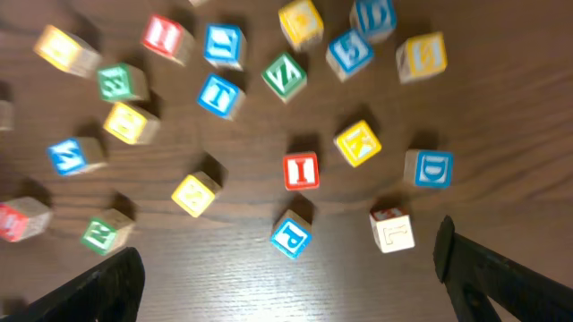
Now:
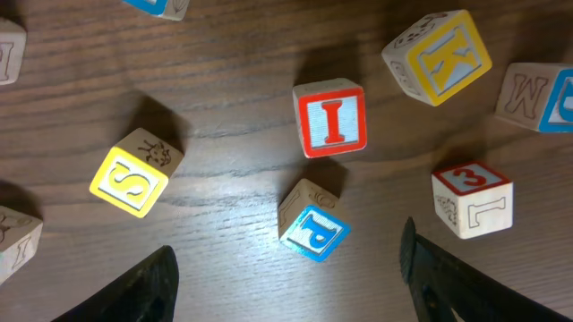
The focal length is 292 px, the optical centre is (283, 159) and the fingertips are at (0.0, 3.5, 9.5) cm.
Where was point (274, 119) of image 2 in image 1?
[274, 173]
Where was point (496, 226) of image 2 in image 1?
[403, 245]
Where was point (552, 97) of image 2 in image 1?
[418, 166]
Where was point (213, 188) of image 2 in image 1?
[236, 211]
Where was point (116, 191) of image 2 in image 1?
[186, 200]
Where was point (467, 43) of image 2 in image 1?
[367, 136]
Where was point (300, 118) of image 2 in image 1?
[284, 168]
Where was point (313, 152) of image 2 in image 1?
[290, 186]
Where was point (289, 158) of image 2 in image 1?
[281, 196]
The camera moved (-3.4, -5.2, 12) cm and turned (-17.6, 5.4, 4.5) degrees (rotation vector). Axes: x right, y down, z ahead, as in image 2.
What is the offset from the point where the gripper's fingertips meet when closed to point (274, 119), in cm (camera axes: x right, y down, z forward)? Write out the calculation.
In image 1: (274, 173)
Lens distortion: small
With the camera's turn undone = (274, 173) rotated by (17.6, -5.4, -4.5) degrees = (243, 83)
Parallax in y = 83 − 119 = -36 px
Pixels from centre = 83 − 159 = -76 px
Depth = (focal length × move down − pixels from centre × move ahead) ÷ parallax = (292 × (-5.2) − (-76) × 12) ÷ (-36) = (-1518.4 − (-912)) ÷ (-36) = -606.4 ÷ (-36) = 16.8 cm
Right of the camera = (x − centre x) × depth ÷ focal length = (274 − 283) × 16.8 ÷ 292 = -0.5 cm
Down from the camera = (y − centre y) × depth ÷ focal length = (119 − 159) × 16.8 ÷ 292 = -2.3 cm
Offset = (right, down, depth) − fingertips = (-0.5, -2.3, 16.8) − (0.0, 3.5, 9.5) = (-0.5, -5.8, 7.3) cm
Would closing now pinch that exact spot? no
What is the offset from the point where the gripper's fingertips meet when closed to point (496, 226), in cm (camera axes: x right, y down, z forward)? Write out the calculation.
In image 1: (403, 245)
Lens distortion: small
With the camera's turn undone = (403, 245) rotated by (17.6, -5.4, -4.5) degrees = (371, 144)
Parallax in x = 371 − 496 = -125 px
Pixels from centre = 371 − 283 = 88 px
Depth = (focal length × move right − pixels from centre × move ahead) ÷ parallax = (292 × (-3.4) − 88 × 12) ÷ (-125) = (-992.8 − 1056) ÷ (-125) = -2048.8 ÷ (-125) = 16.4 cm
Right of the camera = (x − centre x) × depth ÷ focal length = (496 − 283) × 16.4 ÷ 292 = 12.0 cm
Down from the camera = (y − centre y) × depth ÷ focal length = (226 − 159) × 16.4 ÷ 292 = 3.8 cm
Offset = (right, down, depth) − fingertips = (12.0, 3.8, 16.4) − (0.0, 3.5, 9.5) = (12.0, 0.3, 6.9) cm
Would closing now pinch that exact spot? no
